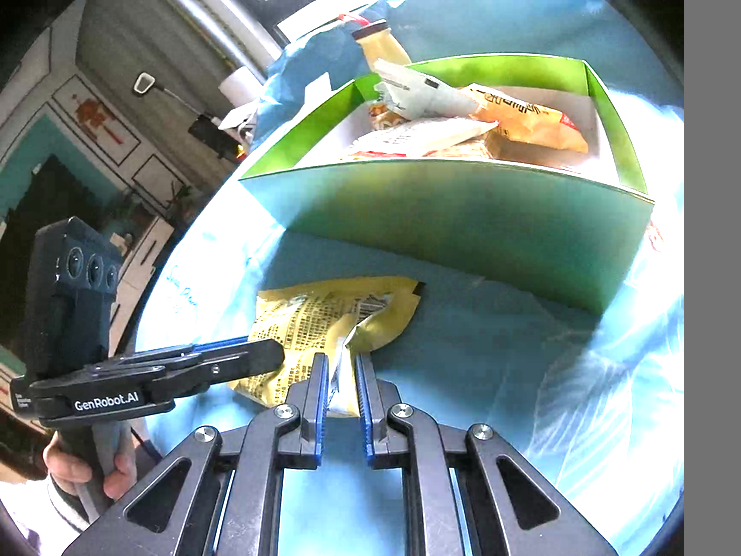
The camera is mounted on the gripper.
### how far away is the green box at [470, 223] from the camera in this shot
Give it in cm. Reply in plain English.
Looks like 9.9 cm.

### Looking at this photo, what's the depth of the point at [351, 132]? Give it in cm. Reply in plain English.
It's about 27.4 cm away.

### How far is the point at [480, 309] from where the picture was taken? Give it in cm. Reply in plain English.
Approximately 11.7 cm.

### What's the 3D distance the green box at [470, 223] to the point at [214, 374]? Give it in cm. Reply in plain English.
Around 13.8 cm.

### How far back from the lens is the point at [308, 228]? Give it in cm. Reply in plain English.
About 21.7 cm from the camera.

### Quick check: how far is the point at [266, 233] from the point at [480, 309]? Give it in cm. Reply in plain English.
Close to 22.5 cm.

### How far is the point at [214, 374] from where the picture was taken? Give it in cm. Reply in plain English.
About 11.7 cm.

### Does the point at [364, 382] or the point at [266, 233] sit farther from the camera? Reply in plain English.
My answer is the point at [266, 233].

